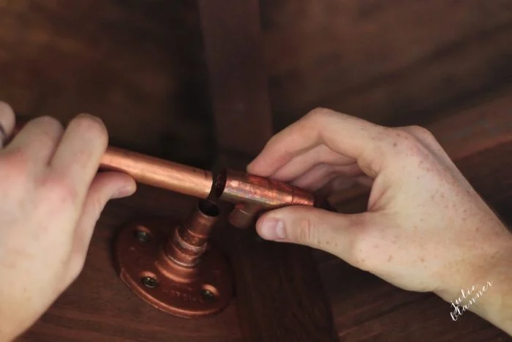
Prompt: width of the copper pipe at (x=154, y=171)?
Response: roughly 17mm

Prompt: how wide would u say the mounting flange is
Response: roughly 85mm

Prompt: Distance between the mounting flange at (x=175, y=265) and the copper pipe at (x=154, y=171) please
Response: roughly 83mm

